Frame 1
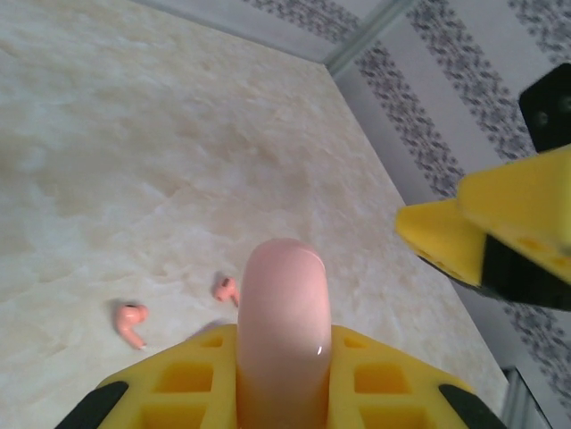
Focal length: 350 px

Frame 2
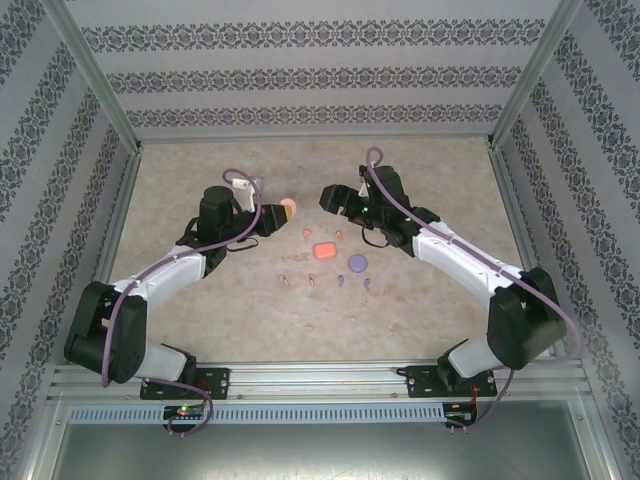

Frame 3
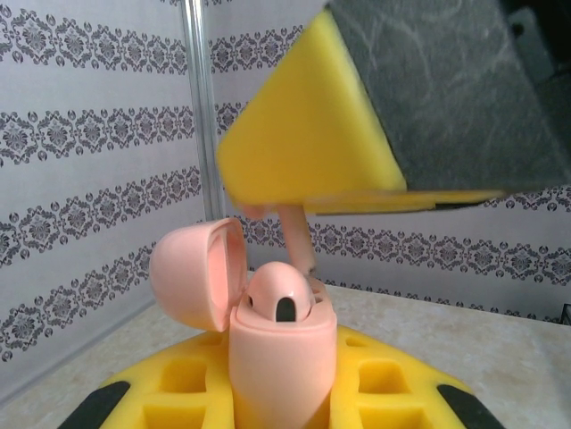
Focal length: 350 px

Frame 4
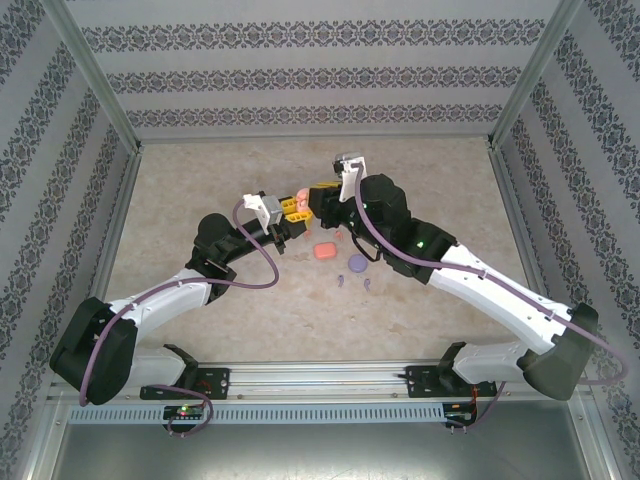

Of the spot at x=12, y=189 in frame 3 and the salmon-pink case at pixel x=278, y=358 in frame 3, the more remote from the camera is the spot at x=12, y=189 in frame 3.
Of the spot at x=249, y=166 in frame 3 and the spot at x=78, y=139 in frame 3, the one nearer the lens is the spot at x=249, y=166 in frame 3.
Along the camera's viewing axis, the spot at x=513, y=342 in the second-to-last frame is 52.4 cm out.
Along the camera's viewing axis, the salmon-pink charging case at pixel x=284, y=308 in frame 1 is 7.0 cm out.
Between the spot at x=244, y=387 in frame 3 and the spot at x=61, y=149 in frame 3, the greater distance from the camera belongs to the spot at x=61, y=149 in frame 3.
